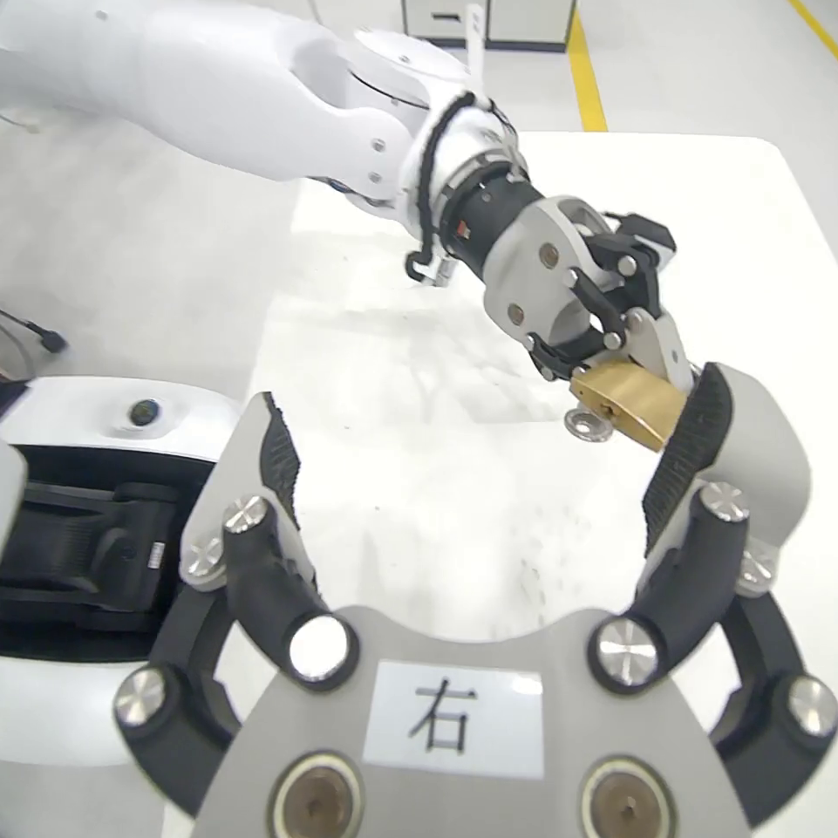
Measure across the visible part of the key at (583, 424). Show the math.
Real span ~ 2.2 cm
Opposite edges: (566, 414), (608, 438)
Span in pixels = sqrt((608 - 566)**2 + (438 - 414)**2) = 48 px
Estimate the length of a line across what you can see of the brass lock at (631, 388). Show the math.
Real span ~ 2.9 cm
Opposite edges: (611, 424), (644, 368)
Span in pixels = sqrt((644 - 611)**2 + (424 - 368)**2) = 65 px
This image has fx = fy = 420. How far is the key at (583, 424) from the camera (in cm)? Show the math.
Depth = focal length * real span / span in pixels = 420 * 2.2 / 48 = 19.3 cm
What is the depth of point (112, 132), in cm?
174.2
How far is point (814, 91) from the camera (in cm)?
194.7
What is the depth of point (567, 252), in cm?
18.6
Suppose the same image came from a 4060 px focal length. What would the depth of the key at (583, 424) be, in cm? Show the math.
Depth = focal length * real span / span in pixels = 4060 * 2.2 / 48 = 186.1 cm
